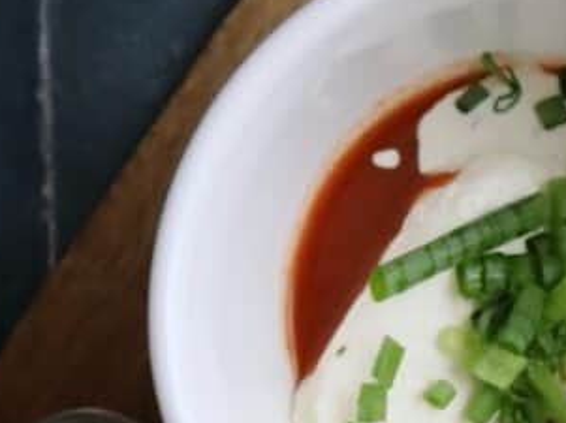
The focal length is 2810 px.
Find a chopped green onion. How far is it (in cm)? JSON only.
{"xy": [461, 245], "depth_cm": 48.4}
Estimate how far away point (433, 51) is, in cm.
49.0
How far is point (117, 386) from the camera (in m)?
0.52
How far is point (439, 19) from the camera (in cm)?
47.9
